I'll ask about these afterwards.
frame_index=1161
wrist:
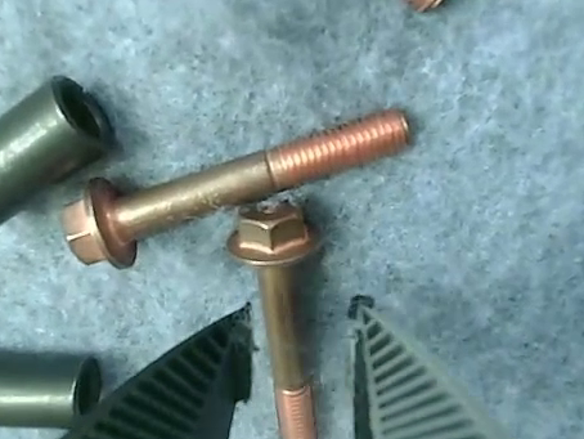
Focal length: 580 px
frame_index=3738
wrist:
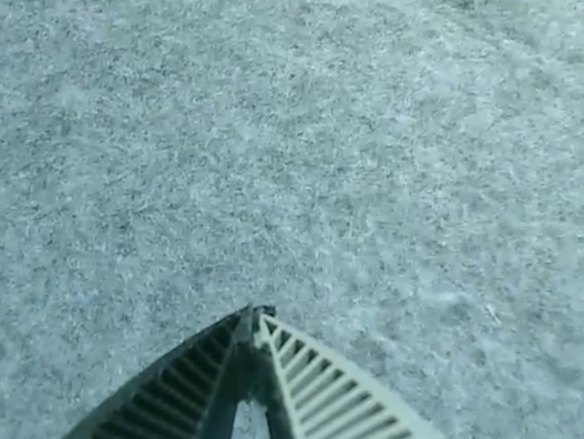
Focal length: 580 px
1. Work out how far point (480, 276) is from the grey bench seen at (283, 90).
Somewhere around 9.5 centimetres.
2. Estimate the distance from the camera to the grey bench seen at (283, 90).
21.4 centimetres from the camera.
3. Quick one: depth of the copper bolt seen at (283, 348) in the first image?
13.6 centimetres, roughly.
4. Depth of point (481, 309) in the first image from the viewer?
Close to 14.0 centimetres.
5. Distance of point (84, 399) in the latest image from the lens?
18.0 centimetres.
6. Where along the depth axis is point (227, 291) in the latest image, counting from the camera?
18.9 centimetres from the camera.
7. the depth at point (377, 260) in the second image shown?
18.8 centimetres from the camera.
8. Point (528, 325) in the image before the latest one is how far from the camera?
Point (528, 325) in the image before the latest one sits about 14.1 centimetres away.
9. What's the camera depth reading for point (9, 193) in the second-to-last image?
Looks like 11.9 centimetres.
